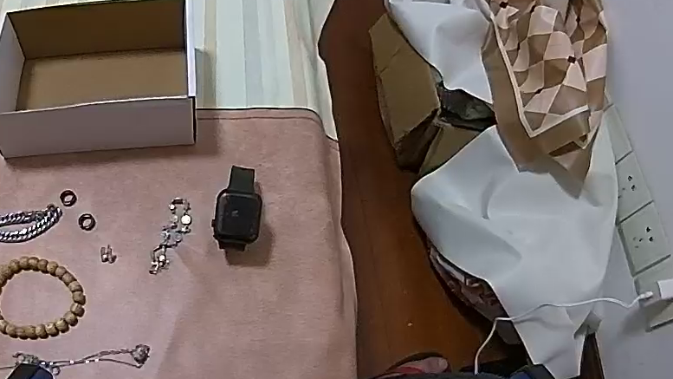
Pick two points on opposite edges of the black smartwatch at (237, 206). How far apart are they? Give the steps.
Actual span ≈ 6.7 cm
Edge pixels: (233, 249), (241, 167)
Span in the image = √((241 - 233)² + (249 - 167)²) = 82 px
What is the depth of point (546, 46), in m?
0.753
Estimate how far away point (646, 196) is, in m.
0.689
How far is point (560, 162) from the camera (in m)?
0.746
